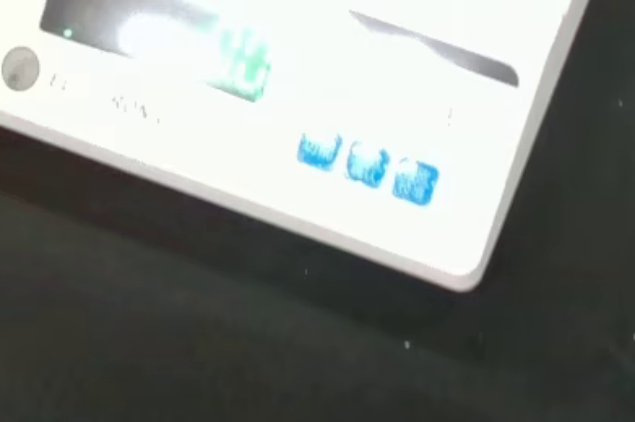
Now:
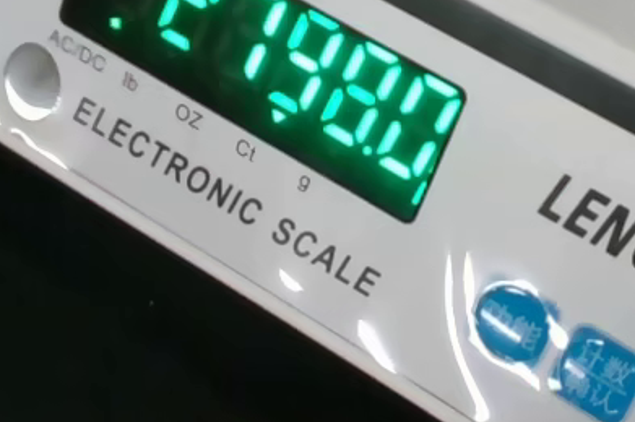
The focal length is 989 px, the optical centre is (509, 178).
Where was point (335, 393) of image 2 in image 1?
[220, 231]
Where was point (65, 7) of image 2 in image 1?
[42, 21]
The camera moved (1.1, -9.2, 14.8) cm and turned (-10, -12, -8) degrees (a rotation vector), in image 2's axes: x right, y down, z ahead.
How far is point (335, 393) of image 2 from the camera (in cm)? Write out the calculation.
In image 1: (220, 231)
Lens distortion: small
With the camera's turn undone = (220, 231) rotated by (10, 12, 8) degrees = (441, 33)
Shift in y = 33 - 393 = -360 px
Pixels from centre = 33 - 178 = -145 px
Depth = (focal length * move down - pixels from centre * move ahead) / shift = (989 * (-9.2) - (-145) * 14.8) / (-360) = (-9098.8 - (-2146)) / (-360) = -6952.8 / (-360) = 19.3 cm
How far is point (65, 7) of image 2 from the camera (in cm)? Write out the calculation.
In image 1: (42, 21)
Lens distortion: small
With the camera's turn undone = (42, 21) rotated by (10, 12, 8) degrees = (297, -194)
Shift in x = 297 - 65 = 232 px
Pixels from centre = 297 - 509 = -212 px
Depth = (focal length * move right - pixels from centre * move ahead) / shift = (989 * 1.1 - (-212) * 14.8) / 232 = (1087.9 - (-3137.6)) / 232 = 4225.5 / 232 = 18.2 cm
